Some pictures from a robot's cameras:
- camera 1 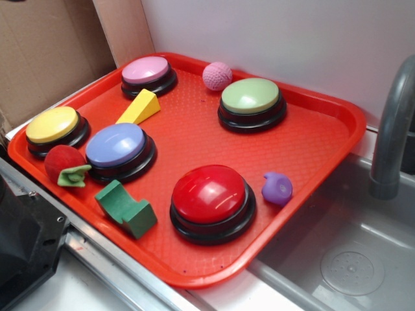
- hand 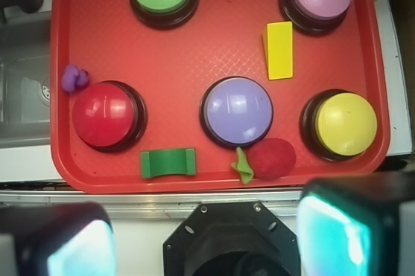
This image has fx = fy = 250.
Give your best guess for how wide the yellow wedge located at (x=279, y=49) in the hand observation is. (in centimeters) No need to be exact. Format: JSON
{"estimate_cm": 3}

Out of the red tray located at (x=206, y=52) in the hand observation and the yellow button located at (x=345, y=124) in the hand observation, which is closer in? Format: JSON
{"estimate": "yellow button"}

